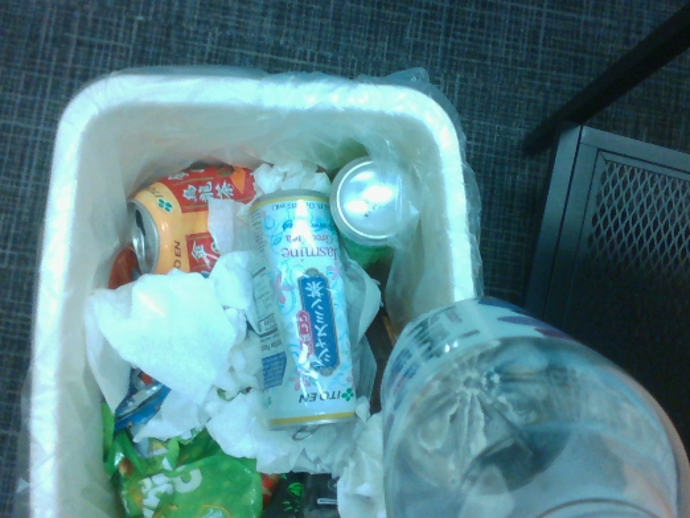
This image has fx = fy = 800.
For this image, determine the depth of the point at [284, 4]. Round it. 81 cm
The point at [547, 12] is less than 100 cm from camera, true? yes
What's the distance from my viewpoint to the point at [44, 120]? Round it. 78 cm
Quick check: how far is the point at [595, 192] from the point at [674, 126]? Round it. 15 cm
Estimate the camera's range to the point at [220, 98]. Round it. 54 cm
